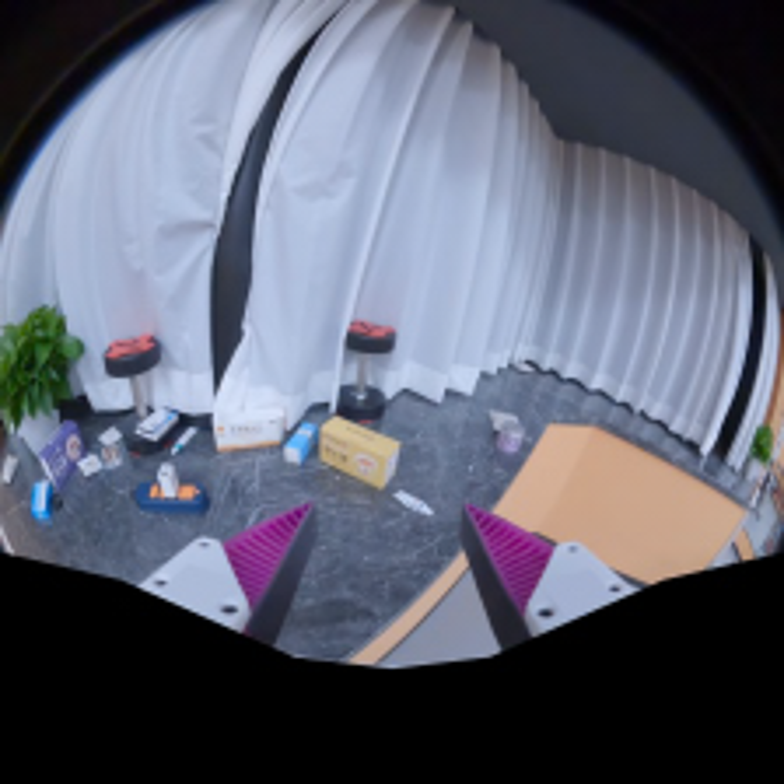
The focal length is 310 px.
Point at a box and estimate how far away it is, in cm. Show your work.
Location: (365, 456)
Edge pixels: (349, 471), (367, 429)
Size in pixels = √((367 - 349)² + (471 - 429)²) = 46 px
Real size ≈ 10.5 cm
Distance from the camera = focal length · real size / size in pixels = 310 · 10.5 / 46 = 70.8 cm
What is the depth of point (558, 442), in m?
1.015
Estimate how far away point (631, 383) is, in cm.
140.8
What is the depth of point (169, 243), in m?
0.429
